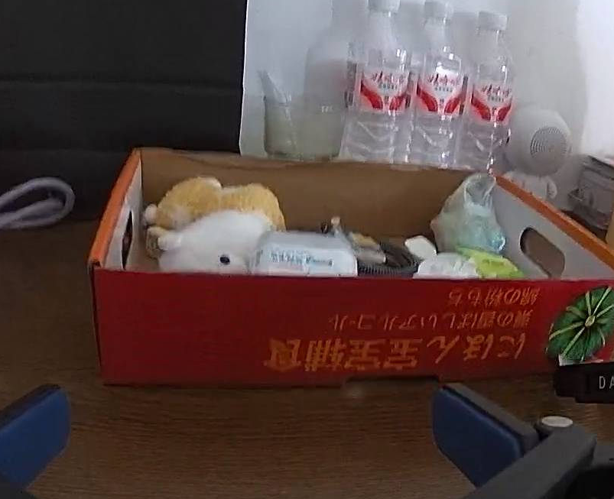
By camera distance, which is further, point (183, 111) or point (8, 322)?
point (183, 111)

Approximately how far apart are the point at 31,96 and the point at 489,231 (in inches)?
16.22

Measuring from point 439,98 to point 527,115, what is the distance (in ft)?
0.381

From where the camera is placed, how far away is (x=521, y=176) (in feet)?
2.052

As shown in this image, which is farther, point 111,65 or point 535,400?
point 111,65

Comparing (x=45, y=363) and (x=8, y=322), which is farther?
(x=8, y=322)

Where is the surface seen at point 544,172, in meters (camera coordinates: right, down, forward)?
(0.274, -0.087, 0.612)

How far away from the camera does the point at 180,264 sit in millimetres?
352

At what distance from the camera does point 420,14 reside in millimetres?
565

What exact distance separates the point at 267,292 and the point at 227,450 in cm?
7.8

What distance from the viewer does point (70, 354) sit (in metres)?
0.302

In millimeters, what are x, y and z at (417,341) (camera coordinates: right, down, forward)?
(60, 49, 303)

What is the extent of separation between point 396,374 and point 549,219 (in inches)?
8.06

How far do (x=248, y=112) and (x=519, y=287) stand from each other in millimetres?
375

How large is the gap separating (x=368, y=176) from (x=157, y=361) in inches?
11.10

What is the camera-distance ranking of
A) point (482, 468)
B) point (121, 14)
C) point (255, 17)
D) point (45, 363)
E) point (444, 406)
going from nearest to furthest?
point (482, 468)
point (444, 406)
point (45, 363)
point (121, 14)
point (255, 17)

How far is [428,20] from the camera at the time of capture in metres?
0.563

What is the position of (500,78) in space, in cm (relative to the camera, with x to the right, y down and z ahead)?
(21.2, -18.4, 57.6)

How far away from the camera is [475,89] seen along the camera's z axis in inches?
22.64

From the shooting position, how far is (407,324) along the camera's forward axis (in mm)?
296

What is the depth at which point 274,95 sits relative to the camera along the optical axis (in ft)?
1.934

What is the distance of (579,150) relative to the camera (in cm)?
68.1

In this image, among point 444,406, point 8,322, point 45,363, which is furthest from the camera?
point 8,322
